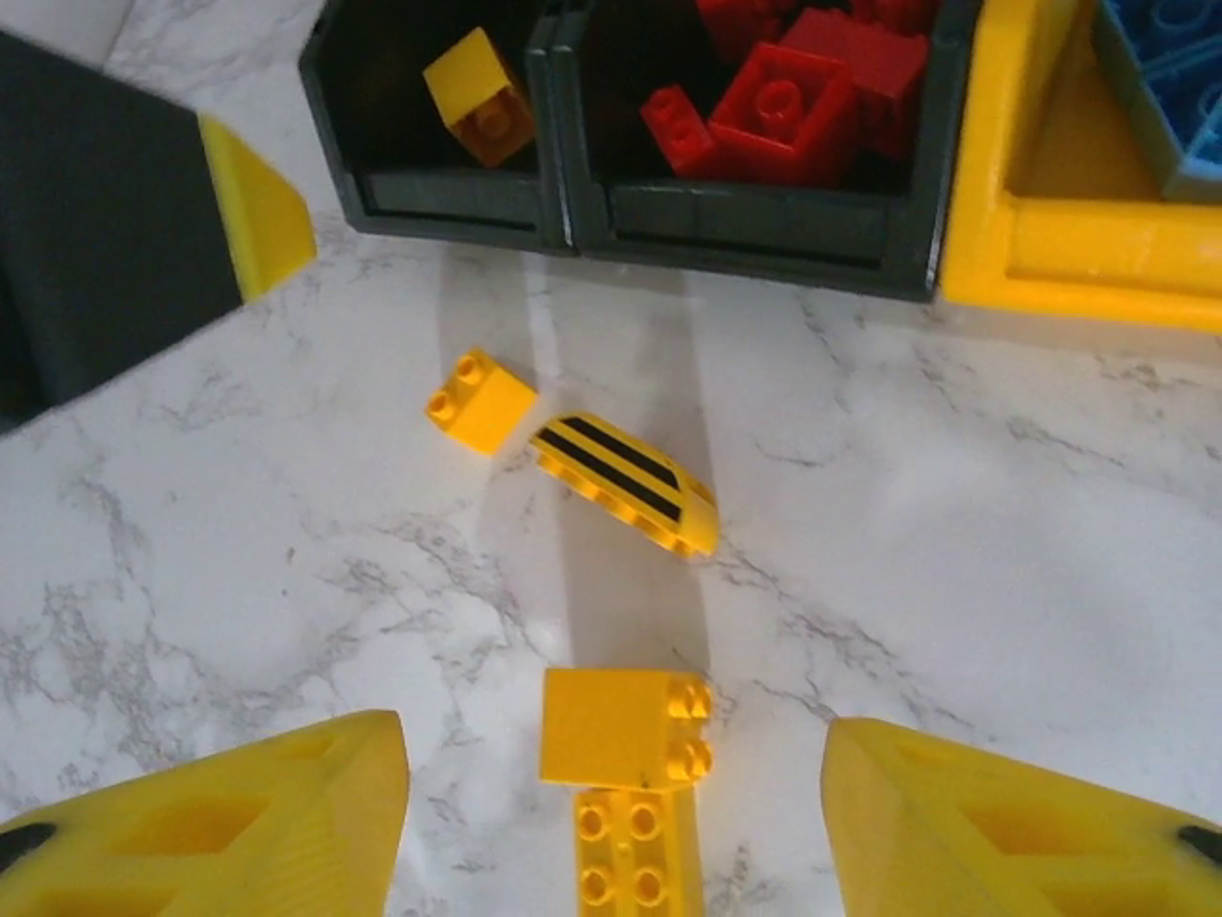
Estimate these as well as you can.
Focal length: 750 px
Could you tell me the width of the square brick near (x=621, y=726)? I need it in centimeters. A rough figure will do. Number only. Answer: 3
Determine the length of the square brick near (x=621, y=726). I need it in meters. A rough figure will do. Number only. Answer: 0.05
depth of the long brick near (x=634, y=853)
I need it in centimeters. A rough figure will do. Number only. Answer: 21
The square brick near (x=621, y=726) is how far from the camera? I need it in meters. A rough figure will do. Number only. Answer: 0.21
